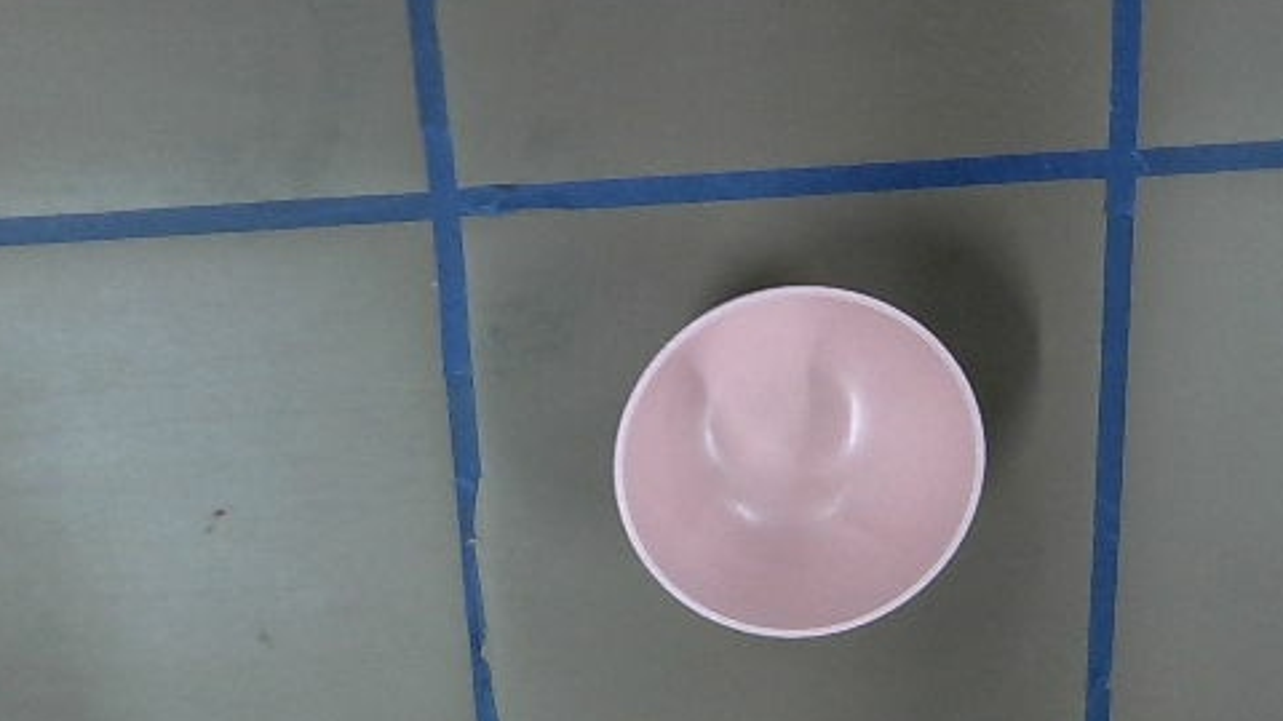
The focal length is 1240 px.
From this photo, how wide is the bowl seen at (797, 463)? (in millimeters)
119 mm

How far back from the lens is the bowl seen at (797, 463)? (in millimeters)
448 mm

